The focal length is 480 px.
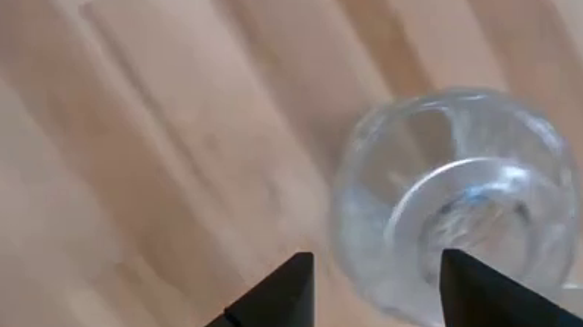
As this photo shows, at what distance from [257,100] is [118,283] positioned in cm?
10.9

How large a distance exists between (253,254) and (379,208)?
6.2cm

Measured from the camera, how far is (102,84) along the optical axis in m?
0.208

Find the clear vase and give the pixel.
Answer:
(464,211)

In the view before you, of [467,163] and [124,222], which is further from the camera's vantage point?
[124,222]

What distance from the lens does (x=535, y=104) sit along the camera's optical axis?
197 millimetres

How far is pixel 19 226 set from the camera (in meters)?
0.224

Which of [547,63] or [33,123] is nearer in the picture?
[547,63]

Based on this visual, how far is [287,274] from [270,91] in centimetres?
12.5

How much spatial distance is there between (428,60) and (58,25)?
0.152 metres

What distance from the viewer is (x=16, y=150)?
217 mm

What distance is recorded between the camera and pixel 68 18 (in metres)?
0.203

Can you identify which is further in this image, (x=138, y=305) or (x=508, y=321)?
(x=138, y=305)

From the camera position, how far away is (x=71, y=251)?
0.225m

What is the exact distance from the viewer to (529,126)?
198 mm

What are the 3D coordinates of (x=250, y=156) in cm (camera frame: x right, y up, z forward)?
(-1.7, 0.3, 21.0)

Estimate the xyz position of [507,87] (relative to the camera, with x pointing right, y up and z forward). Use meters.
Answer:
(0.092, 0.032, 0.196)

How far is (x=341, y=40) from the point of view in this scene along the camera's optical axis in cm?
19.7
